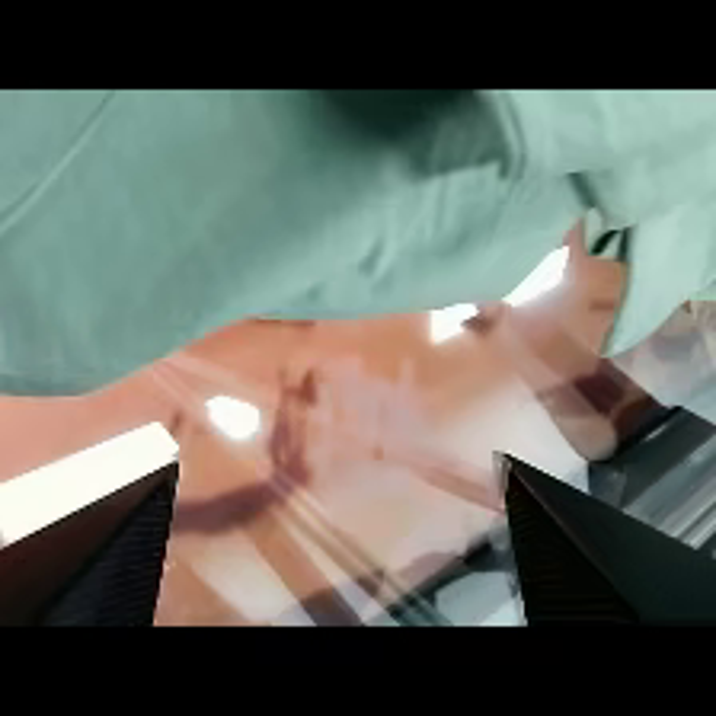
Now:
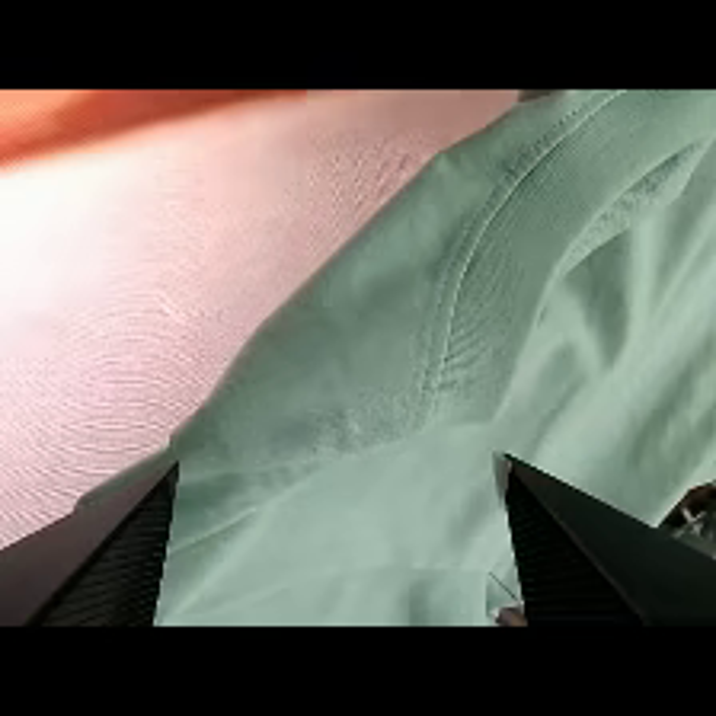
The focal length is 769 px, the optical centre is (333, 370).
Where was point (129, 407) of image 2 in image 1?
out of view
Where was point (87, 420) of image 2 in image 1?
out of view
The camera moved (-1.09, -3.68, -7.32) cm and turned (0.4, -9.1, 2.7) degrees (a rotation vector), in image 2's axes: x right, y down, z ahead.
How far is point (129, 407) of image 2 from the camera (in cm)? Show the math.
Same point in image 1: out of view, so can't triangulate
Depth by eye ≈ 21.2 cm
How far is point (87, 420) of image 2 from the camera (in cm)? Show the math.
Same point in image 1: out of view, so can't triangulate
Depth by eye ≈ 20.6 cm
